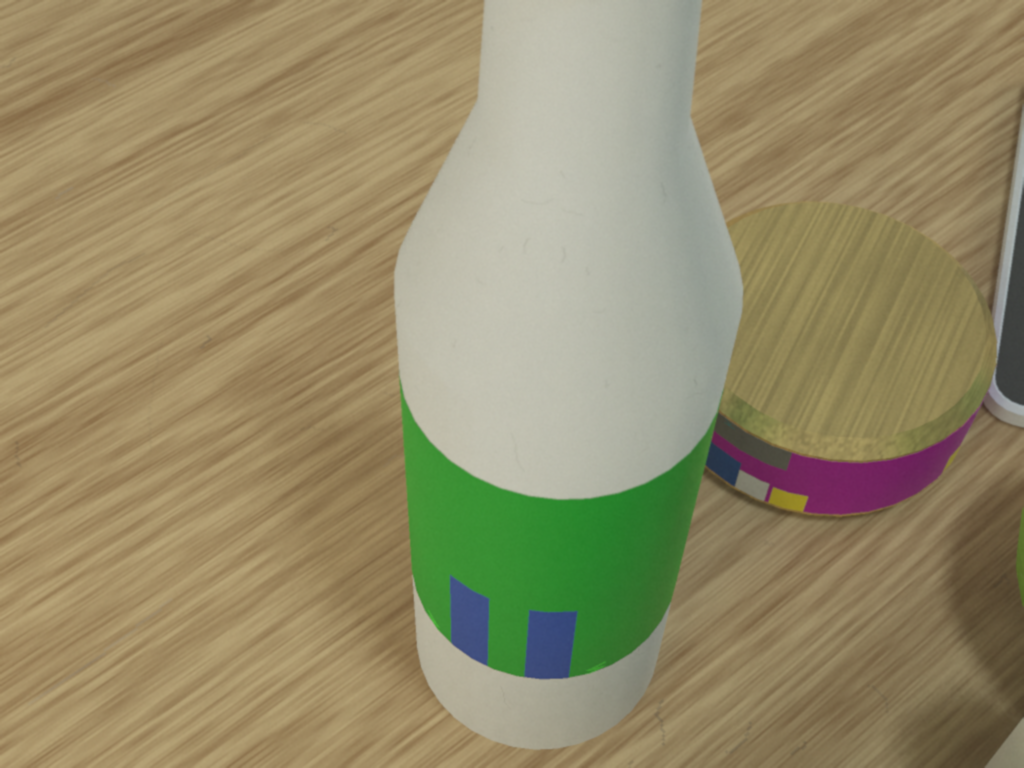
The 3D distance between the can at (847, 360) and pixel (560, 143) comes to 0.19 metres.
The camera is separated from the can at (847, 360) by 0.38 metres.
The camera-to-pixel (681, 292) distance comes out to 0.23 metres.
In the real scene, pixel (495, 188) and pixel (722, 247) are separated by 0.04 metres, point to point.
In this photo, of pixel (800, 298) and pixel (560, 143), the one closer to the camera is pixel (560, 143).
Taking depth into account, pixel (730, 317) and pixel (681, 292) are 0.02 metres apart.
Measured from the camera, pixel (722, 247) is 0.24 metres away.
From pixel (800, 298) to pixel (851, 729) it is 0.11 metres.
